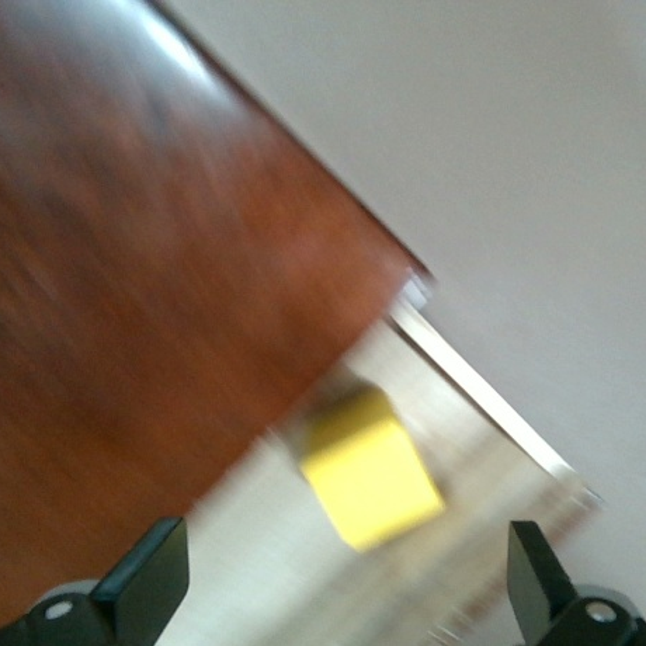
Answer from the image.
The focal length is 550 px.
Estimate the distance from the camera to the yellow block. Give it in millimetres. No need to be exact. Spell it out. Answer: two hundred fifty-one millimetres
